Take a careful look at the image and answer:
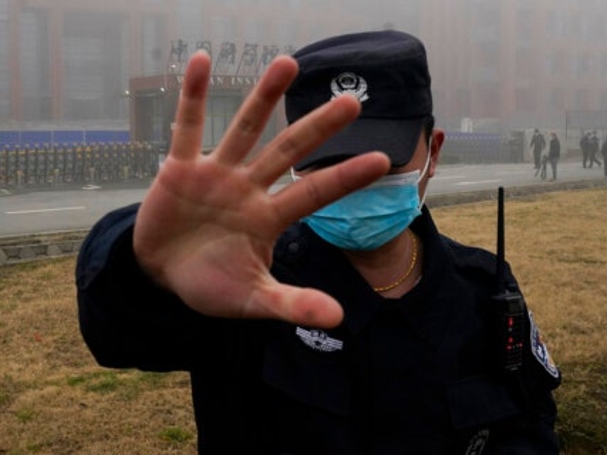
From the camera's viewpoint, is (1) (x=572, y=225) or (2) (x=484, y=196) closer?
(1) (x=572, y=225)

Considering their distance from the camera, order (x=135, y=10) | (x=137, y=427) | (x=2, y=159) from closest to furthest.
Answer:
(x=137, y=427) < (x=2, y=159) < (x=135, y=10)

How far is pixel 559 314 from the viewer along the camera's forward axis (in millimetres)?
6191

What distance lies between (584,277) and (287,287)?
6982 mm

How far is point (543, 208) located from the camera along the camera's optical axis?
45.4 feet

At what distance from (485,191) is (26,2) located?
128 ft

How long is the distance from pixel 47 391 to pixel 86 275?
3.26m

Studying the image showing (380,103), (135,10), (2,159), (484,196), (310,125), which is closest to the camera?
(310,125)

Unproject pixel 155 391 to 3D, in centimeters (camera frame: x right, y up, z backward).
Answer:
(-84, -93, -446)

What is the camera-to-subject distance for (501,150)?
37.1 metres

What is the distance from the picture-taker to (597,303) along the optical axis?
6.56 meters

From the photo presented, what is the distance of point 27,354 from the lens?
5.10m

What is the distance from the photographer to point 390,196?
169 cm

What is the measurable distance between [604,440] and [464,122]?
45.2 meters

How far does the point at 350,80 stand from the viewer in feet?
5.54

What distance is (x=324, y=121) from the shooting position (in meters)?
1.12

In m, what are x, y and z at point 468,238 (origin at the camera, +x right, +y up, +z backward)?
(2.10, -0.14, -10.19)

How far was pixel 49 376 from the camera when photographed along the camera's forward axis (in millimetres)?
4675

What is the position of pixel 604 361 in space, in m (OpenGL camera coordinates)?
(1.90, -0.85, -5.07)

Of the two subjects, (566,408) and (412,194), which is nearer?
(412,194)

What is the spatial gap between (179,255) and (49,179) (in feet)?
70.9

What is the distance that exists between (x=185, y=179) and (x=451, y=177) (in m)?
23.1
